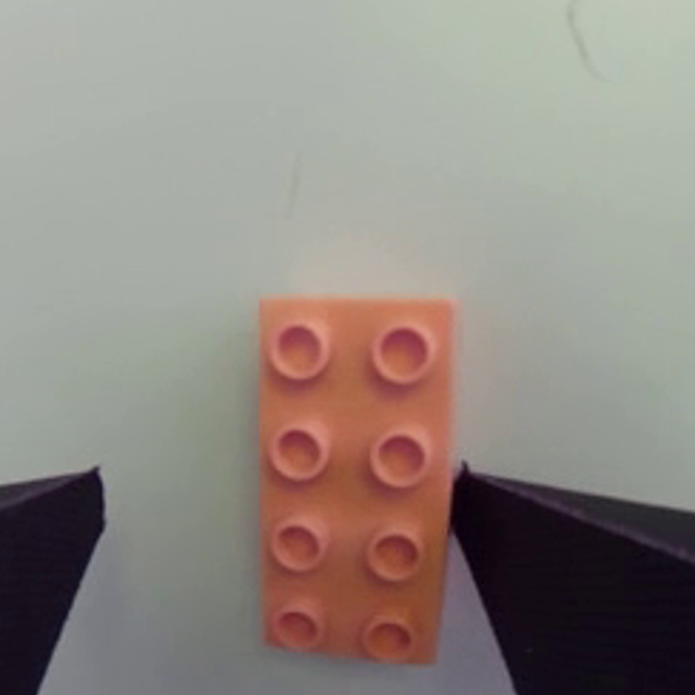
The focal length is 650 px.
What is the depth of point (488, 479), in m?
0.099
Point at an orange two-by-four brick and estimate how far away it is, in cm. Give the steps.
Position in the image: (357, 474)
Edges: (260, 479), (454, 479)
Size in the image = 454 − 260 = 194 px
Actual size ≈ 3.1 cm
Distance from the camera = focal length × actual size ÷ size in the image = 650 × 3.1 ÷ 194 = 10.4 cm
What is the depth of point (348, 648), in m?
0.101
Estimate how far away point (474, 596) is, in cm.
11.2
